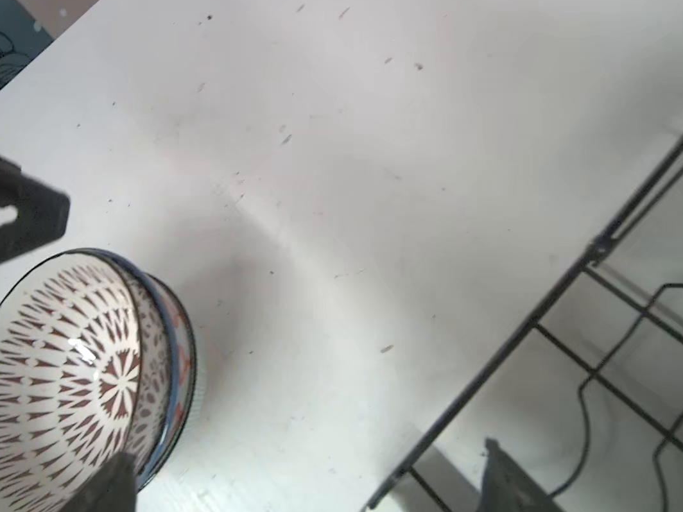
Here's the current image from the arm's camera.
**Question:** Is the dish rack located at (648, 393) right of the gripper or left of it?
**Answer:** Right, I think.

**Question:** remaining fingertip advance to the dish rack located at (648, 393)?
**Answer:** 9.0 cm from the fingertips.

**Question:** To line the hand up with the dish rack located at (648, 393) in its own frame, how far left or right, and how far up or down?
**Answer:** The gripper should go 16.7 cm to the right and 7.6 cm down.

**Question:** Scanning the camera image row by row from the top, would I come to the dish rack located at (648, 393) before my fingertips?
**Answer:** Yes.

